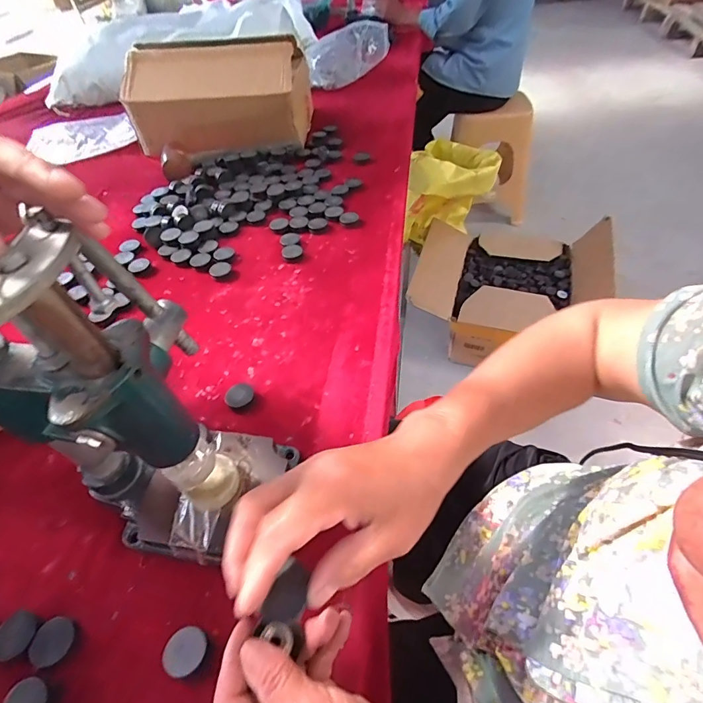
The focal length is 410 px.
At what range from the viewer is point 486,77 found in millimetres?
1512

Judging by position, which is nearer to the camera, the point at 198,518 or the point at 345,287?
the point at 198,518

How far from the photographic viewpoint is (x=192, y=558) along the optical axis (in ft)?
1.197

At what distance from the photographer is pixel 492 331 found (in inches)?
47.46

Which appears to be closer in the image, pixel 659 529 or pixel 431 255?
pixel 659 529

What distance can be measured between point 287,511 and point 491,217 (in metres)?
1.759

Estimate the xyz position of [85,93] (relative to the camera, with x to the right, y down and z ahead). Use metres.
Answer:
(-0.729, -0.705, 1.113)

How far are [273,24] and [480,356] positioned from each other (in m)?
1.269

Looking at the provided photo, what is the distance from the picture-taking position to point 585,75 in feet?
7.144

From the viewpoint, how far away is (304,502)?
0.218m

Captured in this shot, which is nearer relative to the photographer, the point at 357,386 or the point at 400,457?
the point at 400,457

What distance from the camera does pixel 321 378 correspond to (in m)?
0.496

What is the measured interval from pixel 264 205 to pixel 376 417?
1.565 ft

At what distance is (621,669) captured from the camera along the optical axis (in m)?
0.234

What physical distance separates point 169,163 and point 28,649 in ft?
2.562

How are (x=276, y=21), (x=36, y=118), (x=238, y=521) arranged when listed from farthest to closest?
(x=276, y=21)
(x=36, y=118)
(x=238, y=521)

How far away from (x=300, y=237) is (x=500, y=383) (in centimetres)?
47.6

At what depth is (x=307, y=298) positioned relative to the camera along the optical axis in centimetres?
59.0

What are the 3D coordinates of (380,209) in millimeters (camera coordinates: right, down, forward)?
(52, -252, 722)

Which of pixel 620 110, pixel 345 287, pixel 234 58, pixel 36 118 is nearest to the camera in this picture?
pixel 345 287

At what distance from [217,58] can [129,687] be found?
1.001 metres

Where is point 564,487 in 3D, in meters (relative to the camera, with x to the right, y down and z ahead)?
(0.232, 0.148, 0.443)

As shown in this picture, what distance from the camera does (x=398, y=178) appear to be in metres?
0.785
